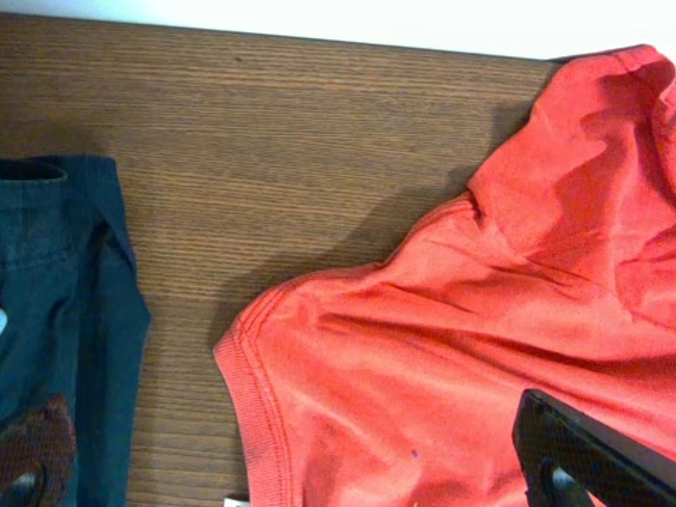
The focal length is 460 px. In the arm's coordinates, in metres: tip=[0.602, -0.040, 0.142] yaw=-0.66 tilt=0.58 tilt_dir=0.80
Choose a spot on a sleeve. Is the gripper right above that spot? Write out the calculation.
Sleeve: pixel (606, 141)
Spot straight below the gripper: (275, 353)
Error right in the image: about 0.183 m
Error up in the image: about 0.117 m
Image right, in the arm's axes = (cos(yaw), sin(yaw)) = (cos(-0.66), sin(-0.66)) = (0.790, -0.613)
Image up, in the arm's axes = (-sin(yaw), cos(yaw)) = (0.613, 0.790)
Move = error right * image right + error up * image up = 0.183 * (0.790, -0.613) + 0.117 * (0.613, 0.790) = (0.216, -0.020) m
New position = tip + move = (0.602, -0.040) + (0.216, -0.020) = (0.818, -0.060) m
Length of the move = sqrt(0.216^2 + (-0.020)^2) = 0.217 m
Lined up (within 0.02 m)? 0.217 >= 0.02, so no
